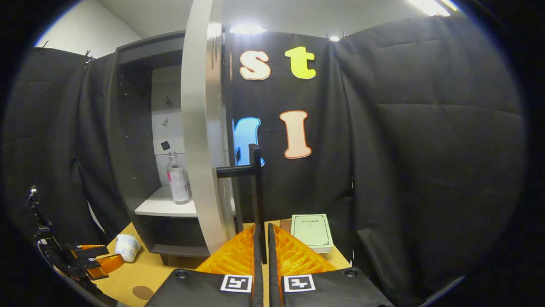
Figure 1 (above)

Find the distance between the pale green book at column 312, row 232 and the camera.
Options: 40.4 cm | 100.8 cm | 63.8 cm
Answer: 63.8 cm
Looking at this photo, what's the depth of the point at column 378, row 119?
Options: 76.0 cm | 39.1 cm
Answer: 76.0 cm
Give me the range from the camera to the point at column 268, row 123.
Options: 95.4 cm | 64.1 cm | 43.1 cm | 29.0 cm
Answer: 95.4 cm
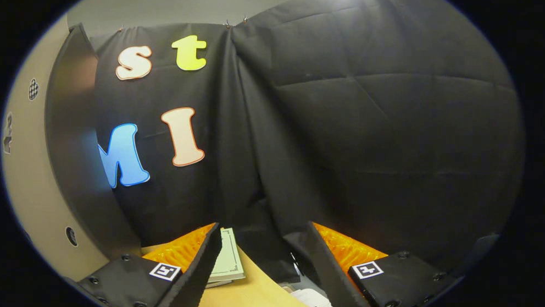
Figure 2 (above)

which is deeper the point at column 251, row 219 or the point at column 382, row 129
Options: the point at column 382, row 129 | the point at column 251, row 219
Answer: the point at column 251, row 219
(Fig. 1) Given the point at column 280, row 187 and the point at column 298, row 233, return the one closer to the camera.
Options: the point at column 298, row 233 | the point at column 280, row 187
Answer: the point at column 298, row 233
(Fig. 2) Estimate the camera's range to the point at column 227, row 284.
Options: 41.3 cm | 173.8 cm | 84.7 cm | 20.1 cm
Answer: 41.3 cm
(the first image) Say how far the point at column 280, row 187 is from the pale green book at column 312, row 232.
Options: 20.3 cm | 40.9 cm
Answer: 40.9 cm
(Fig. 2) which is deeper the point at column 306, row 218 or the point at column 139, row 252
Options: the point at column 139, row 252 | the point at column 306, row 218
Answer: the point at column 306, row 218
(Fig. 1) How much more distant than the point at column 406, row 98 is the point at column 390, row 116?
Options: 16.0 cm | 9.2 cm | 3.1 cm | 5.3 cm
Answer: 9.2 cm
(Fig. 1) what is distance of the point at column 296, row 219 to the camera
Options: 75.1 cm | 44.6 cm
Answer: 75.1 cm
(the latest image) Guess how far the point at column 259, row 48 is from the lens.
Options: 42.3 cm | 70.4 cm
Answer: 70.4 cm
